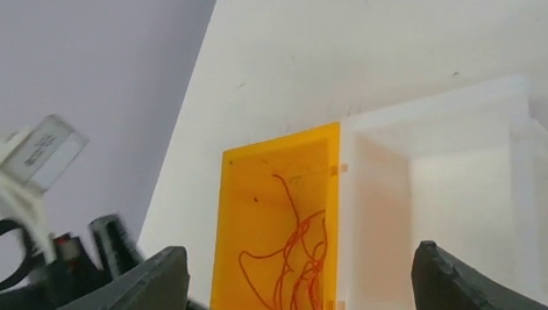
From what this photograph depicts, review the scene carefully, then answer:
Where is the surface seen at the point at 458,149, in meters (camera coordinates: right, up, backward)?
(0.130, 0.004, -0.347)

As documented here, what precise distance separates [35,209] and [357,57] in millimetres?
300

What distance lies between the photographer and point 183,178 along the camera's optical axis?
1.946 feet

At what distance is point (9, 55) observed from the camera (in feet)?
1.817

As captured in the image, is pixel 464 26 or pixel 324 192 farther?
pixel 324 192

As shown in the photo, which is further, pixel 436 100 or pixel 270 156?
pixel 270 156

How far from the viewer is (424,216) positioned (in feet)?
1.191

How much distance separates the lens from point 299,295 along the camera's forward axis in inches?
16.48

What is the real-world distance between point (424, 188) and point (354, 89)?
119 mm

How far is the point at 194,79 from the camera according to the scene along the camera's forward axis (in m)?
0.629

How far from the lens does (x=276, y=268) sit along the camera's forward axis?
1.396ft

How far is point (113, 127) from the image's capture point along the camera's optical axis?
25.14 inches

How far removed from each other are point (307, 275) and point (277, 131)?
151mm

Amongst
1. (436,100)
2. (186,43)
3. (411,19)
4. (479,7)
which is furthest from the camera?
(186,43)

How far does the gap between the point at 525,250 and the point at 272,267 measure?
9.05 inches

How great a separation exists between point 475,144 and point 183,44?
1.484 feet

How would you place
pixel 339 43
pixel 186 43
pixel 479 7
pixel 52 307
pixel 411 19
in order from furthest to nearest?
pixel 186 43
pixel 339 43
pixel 411 19
pixel 479 7
pixel 52 307

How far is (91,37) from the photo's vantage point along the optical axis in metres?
0.608

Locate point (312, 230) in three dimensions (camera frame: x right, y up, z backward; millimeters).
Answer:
(34, -65, -428)

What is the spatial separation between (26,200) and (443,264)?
0.207m

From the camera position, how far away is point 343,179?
325 mm

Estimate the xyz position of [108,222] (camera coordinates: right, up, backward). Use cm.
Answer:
(-7.6, -3.2, -23.6)

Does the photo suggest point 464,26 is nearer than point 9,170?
No
